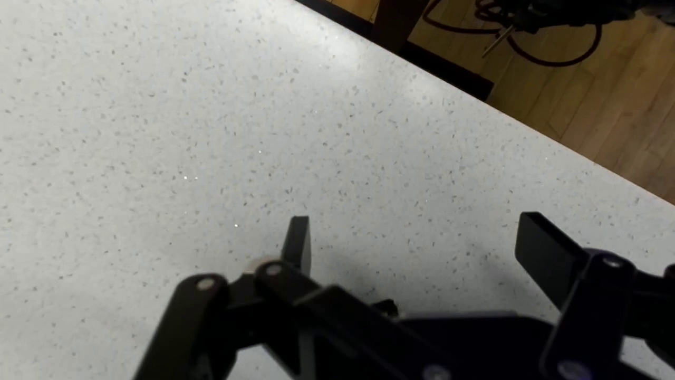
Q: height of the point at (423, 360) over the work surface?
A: around 0.187 m
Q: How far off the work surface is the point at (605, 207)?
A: around 0.000 m
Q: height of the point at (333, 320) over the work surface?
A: around 0.175 m
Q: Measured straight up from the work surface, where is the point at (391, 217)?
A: around 0.000 m
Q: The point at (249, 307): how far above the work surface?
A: around 0.153 m
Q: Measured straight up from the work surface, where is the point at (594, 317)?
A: around 0.175 m
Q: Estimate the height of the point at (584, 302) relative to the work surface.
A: around 0.170 m
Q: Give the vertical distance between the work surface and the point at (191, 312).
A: around 0.165 m
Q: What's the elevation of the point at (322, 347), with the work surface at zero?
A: around 0.170 m
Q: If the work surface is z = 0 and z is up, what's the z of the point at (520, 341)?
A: around 0.175 m
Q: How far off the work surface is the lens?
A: around 0.256 m
